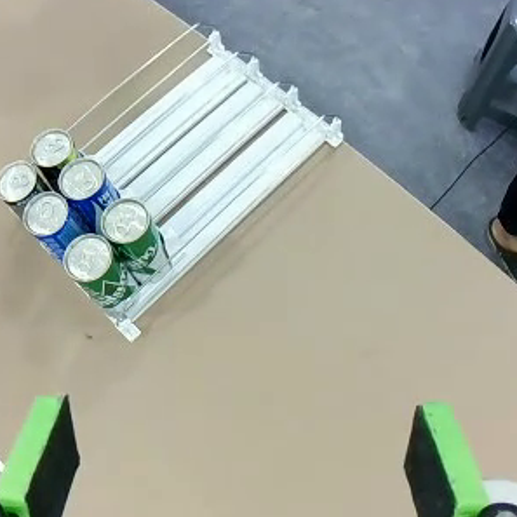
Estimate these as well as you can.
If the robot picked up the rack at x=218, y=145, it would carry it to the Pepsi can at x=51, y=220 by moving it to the left in the frame.
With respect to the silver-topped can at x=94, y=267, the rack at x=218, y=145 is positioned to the right in the frame.
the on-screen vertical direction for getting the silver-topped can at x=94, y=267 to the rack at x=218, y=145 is up
